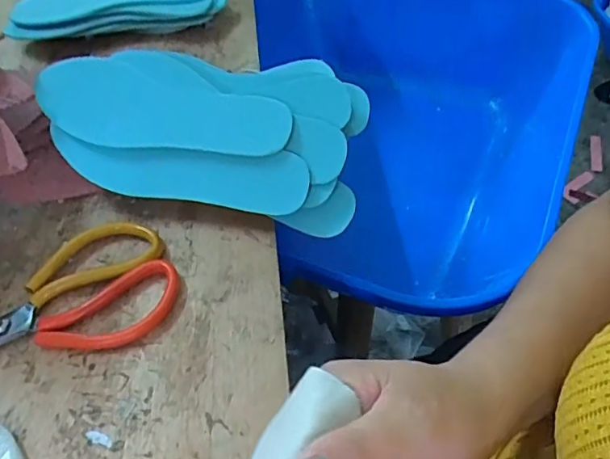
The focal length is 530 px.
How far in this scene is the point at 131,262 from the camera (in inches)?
15.77

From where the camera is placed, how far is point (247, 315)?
37.8 centimetres

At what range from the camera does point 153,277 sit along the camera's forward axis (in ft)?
1.304

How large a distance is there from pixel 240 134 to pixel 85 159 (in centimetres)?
13.2

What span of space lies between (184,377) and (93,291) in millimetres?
108

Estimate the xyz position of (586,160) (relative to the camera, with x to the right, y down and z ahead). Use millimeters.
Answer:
(742, -182, 1387)

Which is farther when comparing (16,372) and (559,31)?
(559,31)

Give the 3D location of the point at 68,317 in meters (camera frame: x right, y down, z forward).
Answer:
(-0.172, 0.064, 0.382)

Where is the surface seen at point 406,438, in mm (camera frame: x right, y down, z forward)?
(38, 79, 198)

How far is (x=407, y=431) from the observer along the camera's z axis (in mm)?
201

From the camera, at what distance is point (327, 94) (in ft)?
1.413

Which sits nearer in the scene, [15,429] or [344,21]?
[15,429]

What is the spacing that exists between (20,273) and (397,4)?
730 millimetres

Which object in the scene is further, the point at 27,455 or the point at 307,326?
the point at 307,326

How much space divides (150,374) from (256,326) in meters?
0.078

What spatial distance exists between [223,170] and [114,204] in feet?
0.351

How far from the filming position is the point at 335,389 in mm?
216

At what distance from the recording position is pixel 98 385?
1.154 ft

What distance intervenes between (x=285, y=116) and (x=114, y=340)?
0.691 feet

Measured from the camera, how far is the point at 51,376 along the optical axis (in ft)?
1.173

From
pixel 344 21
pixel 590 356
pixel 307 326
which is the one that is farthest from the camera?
pixel 307 326

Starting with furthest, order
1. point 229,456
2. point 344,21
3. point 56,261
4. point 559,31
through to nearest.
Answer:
point 344,21
point 559,31
point 56,261
point 229,456

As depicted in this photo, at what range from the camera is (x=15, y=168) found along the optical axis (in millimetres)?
406
